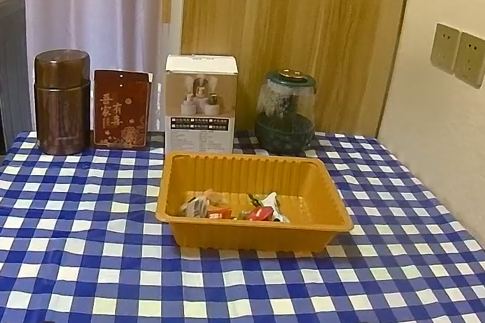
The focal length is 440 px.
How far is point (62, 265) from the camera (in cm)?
56.8
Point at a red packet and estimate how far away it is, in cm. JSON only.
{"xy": [122, 94], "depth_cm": 80.6}
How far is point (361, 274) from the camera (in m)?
0.60
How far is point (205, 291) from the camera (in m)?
0.56
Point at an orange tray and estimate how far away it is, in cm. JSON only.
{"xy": [310, 199], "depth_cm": 74.4}
